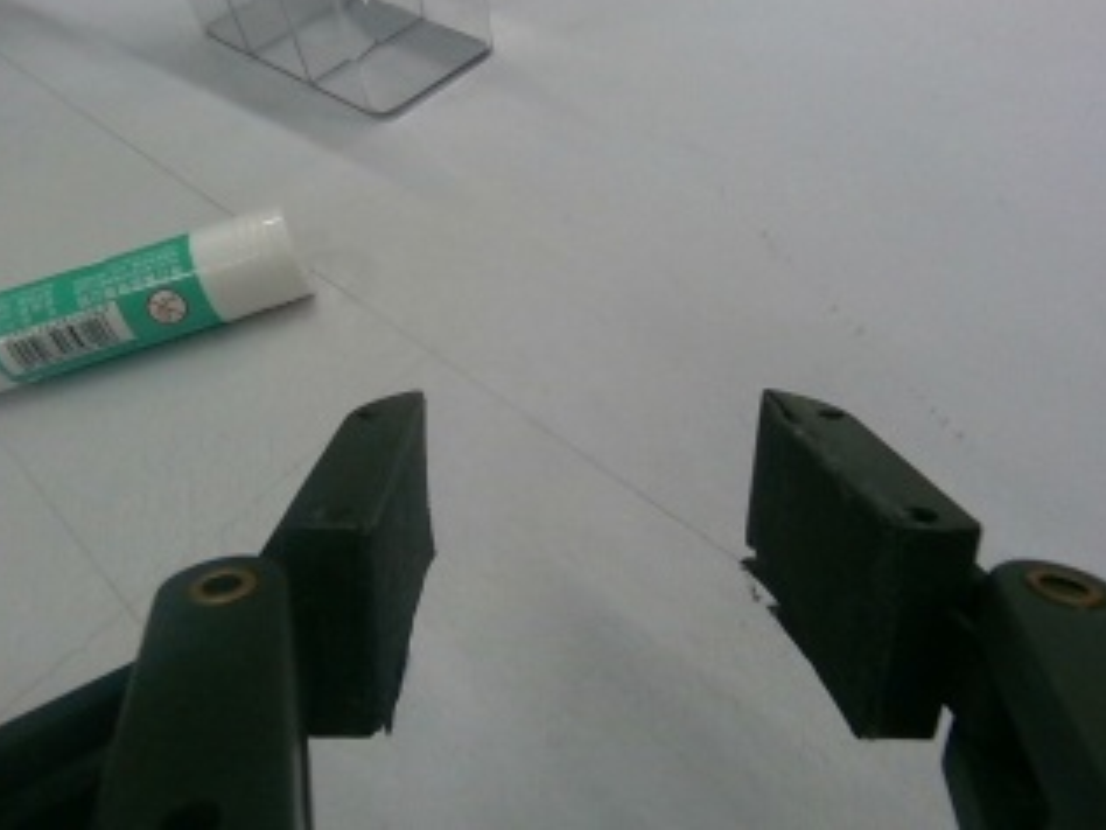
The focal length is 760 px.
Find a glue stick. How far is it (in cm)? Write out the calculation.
Position in the image: (218, 274)
Endpoints: (98, 264), (125, 351)
Span in pixels = √((125 − 98)² + (351 − 264)²) = 91 px
Actual span ≈ 2.3 cm
Depth = focal length × actual span / span in pixels = 760 × 2.3 / 91 = 19.2 cm
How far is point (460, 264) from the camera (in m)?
0.219
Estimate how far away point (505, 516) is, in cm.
16.9
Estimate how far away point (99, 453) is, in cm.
19.2
